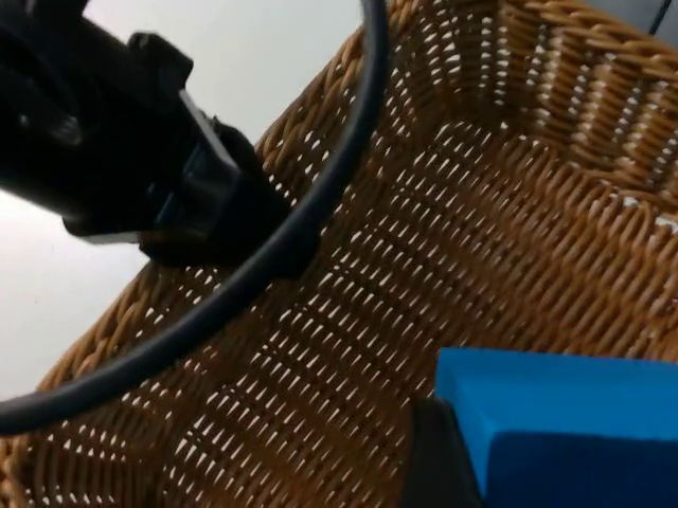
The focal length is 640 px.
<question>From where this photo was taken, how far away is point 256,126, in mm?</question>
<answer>436 mm</answer>
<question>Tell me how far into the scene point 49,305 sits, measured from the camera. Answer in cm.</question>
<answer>40.1 cm</answer>
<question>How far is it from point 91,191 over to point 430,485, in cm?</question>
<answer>13.8 cm</answer>
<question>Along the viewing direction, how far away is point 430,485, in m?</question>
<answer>0.086 m</answer>
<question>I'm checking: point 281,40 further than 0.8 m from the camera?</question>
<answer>no</answer>
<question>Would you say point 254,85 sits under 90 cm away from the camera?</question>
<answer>yes</answer>
